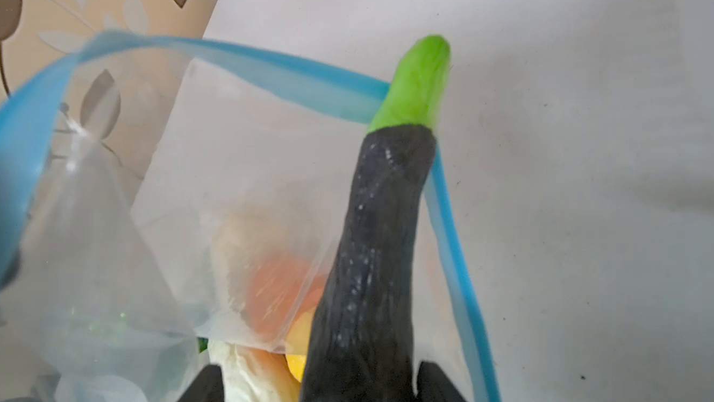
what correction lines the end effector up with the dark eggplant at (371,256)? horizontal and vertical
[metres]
0.013m to the right, 0.034m up

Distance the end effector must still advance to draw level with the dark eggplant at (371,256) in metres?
approx. 0.007m

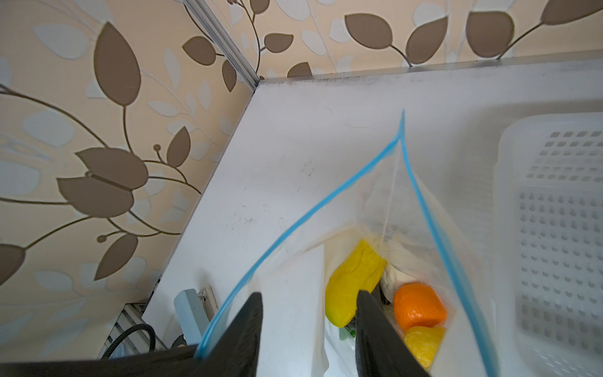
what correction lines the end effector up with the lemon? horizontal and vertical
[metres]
0.115m to the right, 0.143m down

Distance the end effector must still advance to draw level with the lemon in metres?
approx. 0.059m

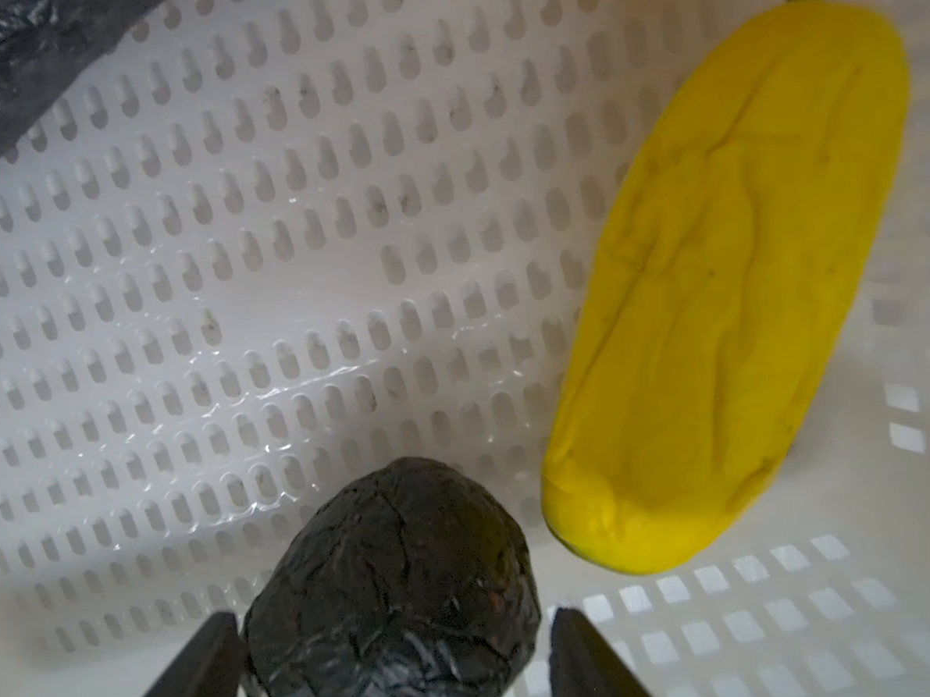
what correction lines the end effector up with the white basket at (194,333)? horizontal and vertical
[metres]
0.058m to the left, 0.020m up

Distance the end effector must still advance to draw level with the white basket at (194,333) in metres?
approx. 0.080m

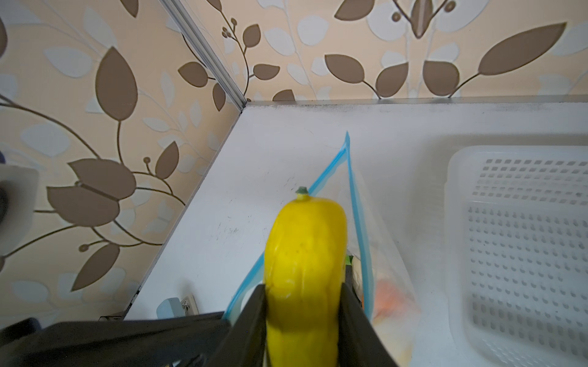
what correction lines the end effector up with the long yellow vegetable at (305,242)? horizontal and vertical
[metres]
0.003m to the right, 0.031m up

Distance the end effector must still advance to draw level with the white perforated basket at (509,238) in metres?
approx. 0.182m

